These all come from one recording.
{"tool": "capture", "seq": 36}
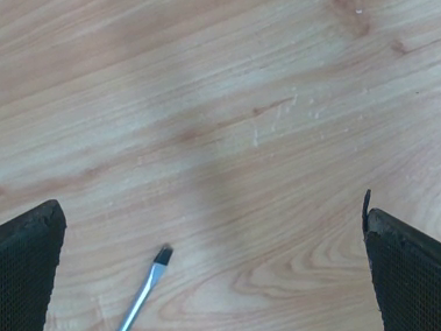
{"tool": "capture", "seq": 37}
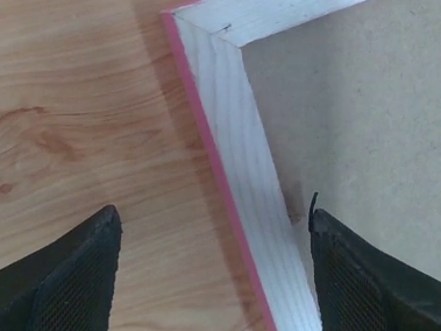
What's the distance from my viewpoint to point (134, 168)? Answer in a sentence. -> The distance between the camera and point (134, 168) comes out to 14.9 centimeters.
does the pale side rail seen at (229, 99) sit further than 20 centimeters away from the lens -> No
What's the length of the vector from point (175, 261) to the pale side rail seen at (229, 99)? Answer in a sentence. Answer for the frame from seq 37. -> A straight line from point (175, 261) to the pale side rail seen at (229, 99) would be 5.9 centimeters long.
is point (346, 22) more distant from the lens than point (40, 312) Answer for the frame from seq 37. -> Yes
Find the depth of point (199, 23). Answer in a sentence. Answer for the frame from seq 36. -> Point (199, 23) lies at roughly 25.3 centimeters from the camera.
